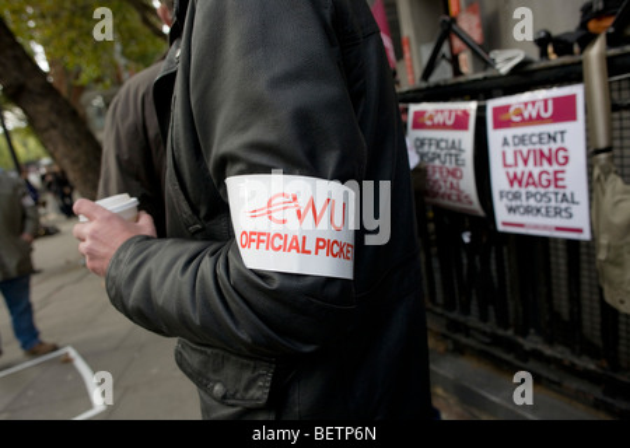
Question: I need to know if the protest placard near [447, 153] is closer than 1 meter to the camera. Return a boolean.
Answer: False

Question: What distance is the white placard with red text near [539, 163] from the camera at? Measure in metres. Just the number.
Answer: 2.41

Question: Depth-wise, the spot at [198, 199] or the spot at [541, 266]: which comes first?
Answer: spot at [198, 199]

